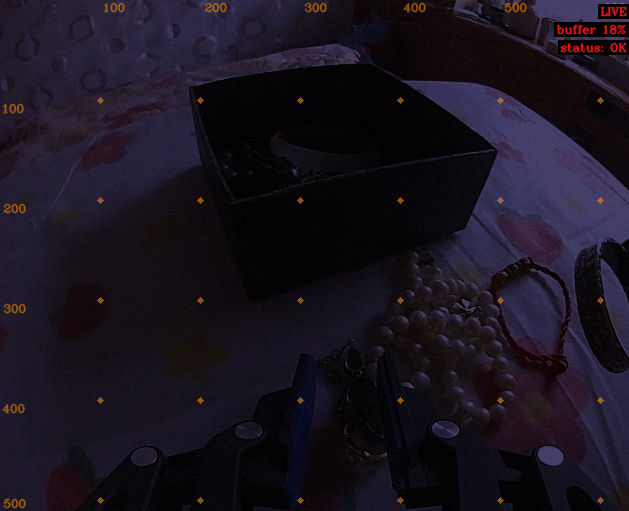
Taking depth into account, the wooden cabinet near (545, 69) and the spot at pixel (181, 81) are 1324 mm apart.
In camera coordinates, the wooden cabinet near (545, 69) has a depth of 953 mm.
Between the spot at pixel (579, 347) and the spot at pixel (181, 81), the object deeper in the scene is the spot at pixel (181, 81).
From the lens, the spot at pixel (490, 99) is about 349 mm away.
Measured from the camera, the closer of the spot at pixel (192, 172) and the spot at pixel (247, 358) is the spot at pixel (247, 358).
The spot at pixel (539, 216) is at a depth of 203 mm.
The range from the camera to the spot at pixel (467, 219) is 177 mm.
